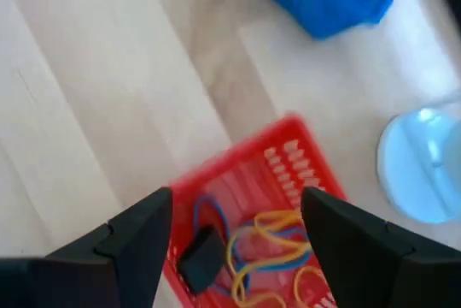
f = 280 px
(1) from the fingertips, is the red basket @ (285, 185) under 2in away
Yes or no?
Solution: No
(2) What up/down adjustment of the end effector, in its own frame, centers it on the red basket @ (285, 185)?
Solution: 1.6in down
